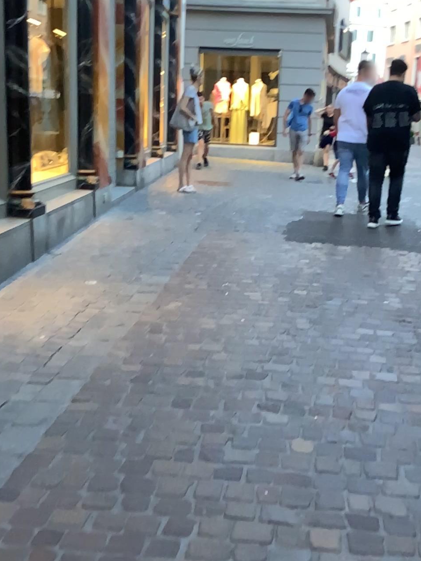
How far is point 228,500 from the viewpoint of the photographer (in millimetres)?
2246

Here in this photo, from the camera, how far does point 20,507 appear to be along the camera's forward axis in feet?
7.29

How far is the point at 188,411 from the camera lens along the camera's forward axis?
2.92 metres

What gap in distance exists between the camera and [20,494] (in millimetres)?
2302

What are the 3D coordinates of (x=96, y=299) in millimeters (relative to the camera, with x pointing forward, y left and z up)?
(4586, 737, -125)

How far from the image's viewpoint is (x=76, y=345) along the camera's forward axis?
12.2 feet

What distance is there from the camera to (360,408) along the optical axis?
2971 millimetres

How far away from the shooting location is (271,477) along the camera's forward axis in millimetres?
2394

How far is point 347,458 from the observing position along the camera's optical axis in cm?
254

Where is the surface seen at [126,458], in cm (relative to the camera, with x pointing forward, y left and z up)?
(254, 30, -64)

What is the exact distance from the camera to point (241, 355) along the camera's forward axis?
3.58 metres

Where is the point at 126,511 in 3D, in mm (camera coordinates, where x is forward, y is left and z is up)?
(2194, 262, -718)
